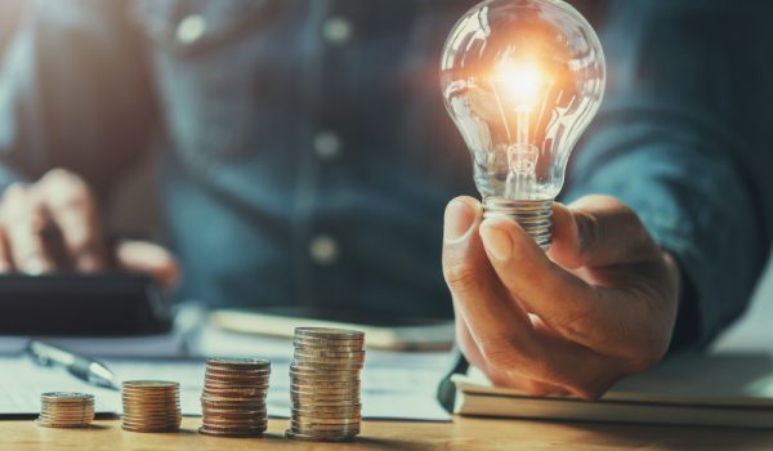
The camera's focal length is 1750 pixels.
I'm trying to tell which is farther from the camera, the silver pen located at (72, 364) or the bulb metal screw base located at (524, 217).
The silver pen.
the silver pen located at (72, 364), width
0.9cm.
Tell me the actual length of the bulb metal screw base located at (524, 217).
2.6cm.
